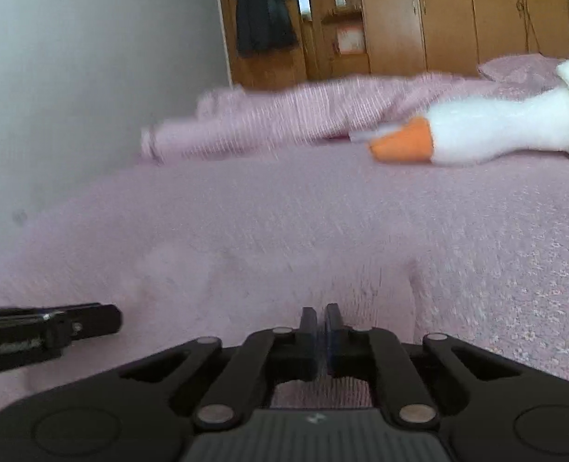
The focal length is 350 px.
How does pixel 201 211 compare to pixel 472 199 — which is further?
pixel 201 211

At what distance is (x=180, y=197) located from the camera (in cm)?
61.3

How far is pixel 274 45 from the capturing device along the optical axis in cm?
273.7

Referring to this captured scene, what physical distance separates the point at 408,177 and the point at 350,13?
2.65 metres

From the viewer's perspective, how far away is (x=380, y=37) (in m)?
2.22

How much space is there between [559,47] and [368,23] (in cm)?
151.7

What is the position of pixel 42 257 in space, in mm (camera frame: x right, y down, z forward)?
(-410, 44, 474)

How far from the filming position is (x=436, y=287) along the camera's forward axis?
0.902 ft

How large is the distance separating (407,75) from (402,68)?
6.5 centimetres

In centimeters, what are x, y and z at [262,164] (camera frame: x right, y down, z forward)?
(-4.7, -14.2, 72.5)

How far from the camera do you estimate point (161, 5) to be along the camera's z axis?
231.8cm

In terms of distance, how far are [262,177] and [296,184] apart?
91 millimetres

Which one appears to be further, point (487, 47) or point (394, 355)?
point (487, 47)

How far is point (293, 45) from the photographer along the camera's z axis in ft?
9.16

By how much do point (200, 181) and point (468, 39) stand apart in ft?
7.77

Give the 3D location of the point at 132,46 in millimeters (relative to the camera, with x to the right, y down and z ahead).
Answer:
(-1171, -1375, 2142)

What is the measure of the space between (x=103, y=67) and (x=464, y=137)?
2325 mm

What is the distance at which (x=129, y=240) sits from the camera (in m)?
0.48

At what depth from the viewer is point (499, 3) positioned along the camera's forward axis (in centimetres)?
174.0

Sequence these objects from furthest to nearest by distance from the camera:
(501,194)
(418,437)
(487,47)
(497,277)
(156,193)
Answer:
(487,47), (156,193), (501,194), (497,277), (418,437)

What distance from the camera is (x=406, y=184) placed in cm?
50.9

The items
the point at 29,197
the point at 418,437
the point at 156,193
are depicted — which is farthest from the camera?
the point at 29,197

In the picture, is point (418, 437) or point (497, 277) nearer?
point (418, 437)
